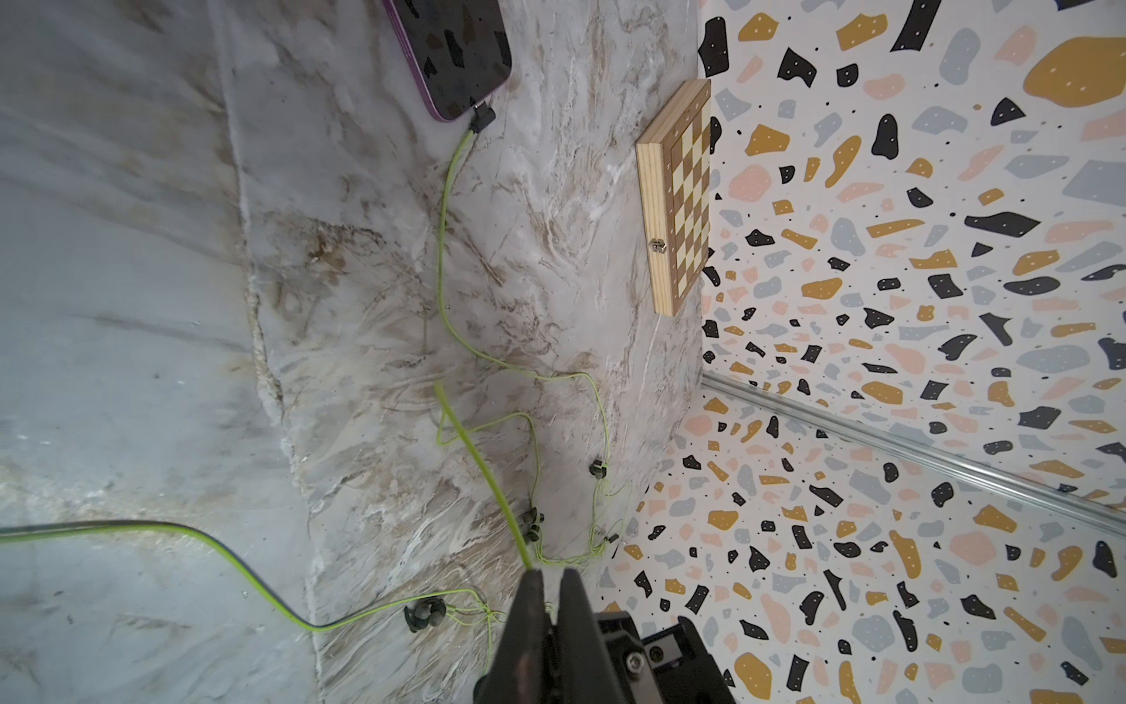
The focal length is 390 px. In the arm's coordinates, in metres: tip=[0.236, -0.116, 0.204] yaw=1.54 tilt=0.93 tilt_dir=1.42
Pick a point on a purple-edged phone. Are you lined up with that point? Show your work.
Purple-edged phone: pixel (451, 35)
Going straight down, the gripper lands at: (243, 345)
Gap right in the picture ≈ 0.143 m
Gap up in the picture ≈ 0.121 m
Picture right, in the arm's axes = (cos(yaw), sin(yaw)) = (cos(1.54), sin(1.54)) = (0.031, 1.000)
Picture up, in the arm's axes = (-sin(yaw), cos(yaw)) = (-1.000, 0.031)
Move = gap right · picture right + gap up · picture up = 0.143 · (0.031, 1.000) + 0.121 · (-1.000, 0.031) = (-0.117, 0.147) m
Target = tip + move = (0.236, -0.116) + (-0.117, 0.147) = (0.119, 0.031) m
Length of the move = √((-0.117)² + 0.147²) = 0.188 m
Lined up (within 0.02 m)? 0.188 ≥ 0.02, so no
